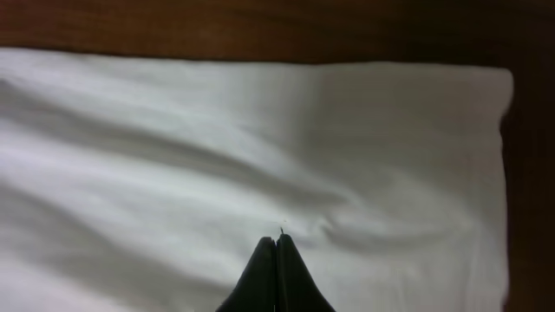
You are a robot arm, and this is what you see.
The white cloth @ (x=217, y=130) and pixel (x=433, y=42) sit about 127 mm from each other.
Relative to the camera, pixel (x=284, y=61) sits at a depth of 154 mm.
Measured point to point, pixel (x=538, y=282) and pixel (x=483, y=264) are 30 mm apart.
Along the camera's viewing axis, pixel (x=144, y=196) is 160 mm out.
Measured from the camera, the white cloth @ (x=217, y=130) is 157 mm away.
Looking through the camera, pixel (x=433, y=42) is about 151 mm away.
